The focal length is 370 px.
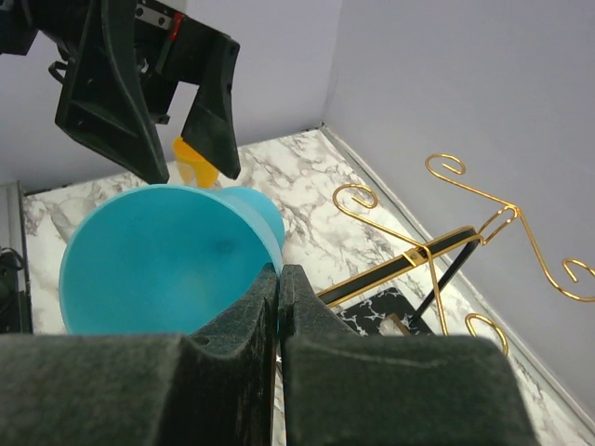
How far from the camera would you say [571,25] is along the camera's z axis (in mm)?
460

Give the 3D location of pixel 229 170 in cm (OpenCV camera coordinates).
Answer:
(-6.2, -4.8, 32.5)

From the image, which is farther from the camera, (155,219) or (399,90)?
(399,90)

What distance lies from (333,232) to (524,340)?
1.323 ft

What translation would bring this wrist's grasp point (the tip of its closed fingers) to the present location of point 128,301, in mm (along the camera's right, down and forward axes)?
(-67, 15, 9)

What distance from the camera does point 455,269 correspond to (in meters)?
0.502

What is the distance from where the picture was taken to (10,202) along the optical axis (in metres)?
0.722

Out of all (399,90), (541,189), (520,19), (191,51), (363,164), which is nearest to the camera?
(191,51)

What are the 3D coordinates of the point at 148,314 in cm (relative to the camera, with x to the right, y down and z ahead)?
(-6.8, 4.1, 16.5)

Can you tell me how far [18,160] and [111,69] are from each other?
661 mm

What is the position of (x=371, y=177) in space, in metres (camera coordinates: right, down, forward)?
(0.177, -0.115, 0.900)

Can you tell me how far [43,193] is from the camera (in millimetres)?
750

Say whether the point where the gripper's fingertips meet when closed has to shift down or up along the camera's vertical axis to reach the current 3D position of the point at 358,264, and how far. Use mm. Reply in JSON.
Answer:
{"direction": "down", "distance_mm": 60}

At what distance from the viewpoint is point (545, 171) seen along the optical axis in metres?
0.541

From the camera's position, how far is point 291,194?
82.5 centimetres

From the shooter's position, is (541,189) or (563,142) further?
(541,189)

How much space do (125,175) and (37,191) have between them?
0.181 meters

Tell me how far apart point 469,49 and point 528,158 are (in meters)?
0.200

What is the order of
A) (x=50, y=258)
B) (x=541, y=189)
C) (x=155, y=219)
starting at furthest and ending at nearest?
(x=50, y=258)
(x=541, y=189)
(x=155, y=219)

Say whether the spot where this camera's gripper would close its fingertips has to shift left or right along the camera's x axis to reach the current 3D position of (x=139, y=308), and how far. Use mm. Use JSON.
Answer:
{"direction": "left", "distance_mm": 64}

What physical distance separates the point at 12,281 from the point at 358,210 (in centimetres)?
66.0

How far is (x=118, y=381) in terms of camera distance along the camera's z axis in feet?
0.104

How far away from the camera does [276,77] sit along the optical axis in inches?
34.53

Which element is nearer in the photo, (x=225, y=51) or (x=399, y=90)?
(x=225, y=51)

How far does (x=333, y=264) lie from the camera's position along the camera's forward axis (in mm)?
714

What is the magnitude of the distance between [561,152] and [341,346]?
61.5cm

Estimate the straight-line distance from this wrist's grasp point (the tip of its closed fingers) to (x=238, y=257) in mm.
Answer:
44
